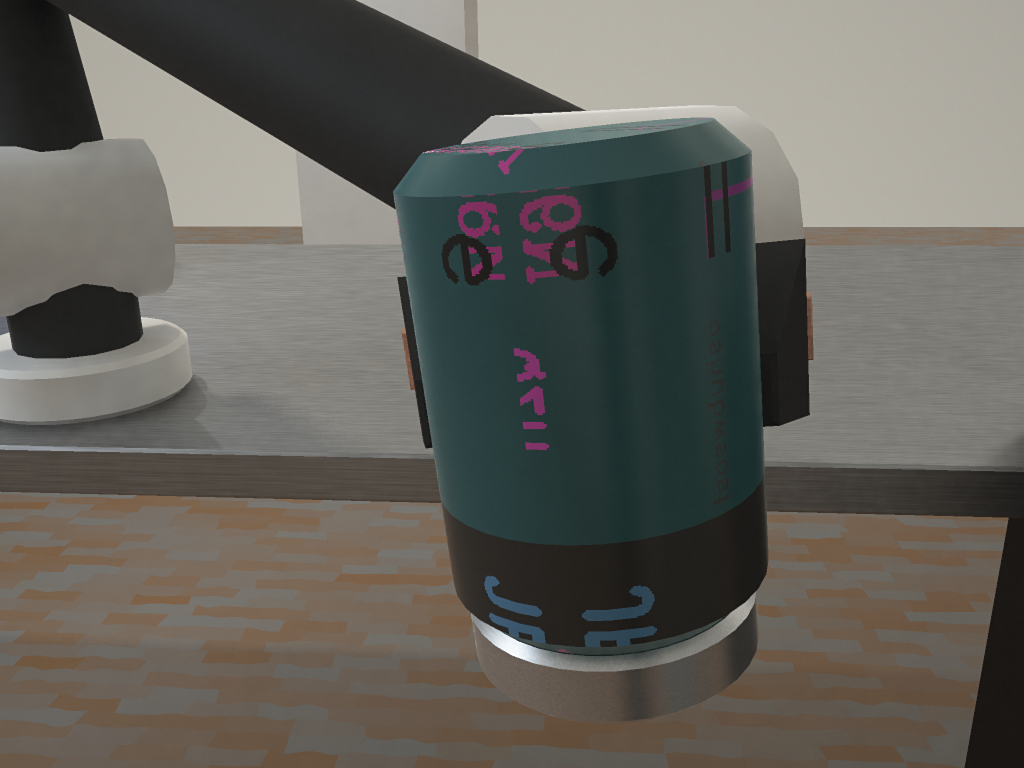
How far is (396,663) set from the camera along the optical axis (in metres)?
1.473

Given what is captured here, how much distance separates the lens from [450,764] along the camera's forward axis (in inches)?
49.55

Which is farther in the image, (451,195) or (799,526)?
(799,526)

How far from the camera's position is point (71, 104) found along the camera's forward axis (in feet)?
1.917

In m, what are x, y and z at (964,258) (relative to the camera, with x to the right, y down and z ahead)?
(0.490, -0.136, 1.010)

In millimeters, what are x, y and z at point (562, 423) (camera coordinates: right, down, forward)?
(8, 7, 155)

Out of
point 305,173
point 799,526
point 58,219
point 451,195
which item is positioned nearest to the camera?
point 451,195

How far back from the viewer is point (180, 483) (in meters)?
0.539

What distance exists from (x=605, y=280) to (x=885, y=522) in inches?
75.82

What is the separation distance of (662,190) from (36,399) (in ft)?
1.710

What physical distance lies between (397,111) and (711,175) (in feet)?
0.910

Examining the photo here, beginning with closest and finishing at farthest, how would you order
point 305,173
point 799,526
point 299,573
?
point 299,573 → point 799,526 → point 305,173

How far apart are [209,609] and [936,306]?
1295 mm

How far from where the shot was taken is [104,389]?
22.55 inches

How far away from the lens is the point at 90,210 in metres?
0.560

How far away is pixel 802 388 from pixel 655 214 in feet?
0.294

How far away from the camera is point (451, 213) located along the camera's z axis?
0.152 m

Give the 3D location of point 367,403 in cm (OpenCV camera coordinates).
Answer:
(-9.3, 1.3, 60.1)

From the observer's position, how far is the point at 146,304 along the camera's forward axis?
33.95 inches

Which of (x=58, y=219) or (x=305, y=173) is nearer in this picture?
(x=58, y=219)

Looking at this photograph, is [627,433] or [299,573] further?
[299,573]

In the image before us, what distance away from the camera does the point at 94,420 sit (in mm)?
578

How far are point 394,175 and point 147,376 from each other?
26.8 cm
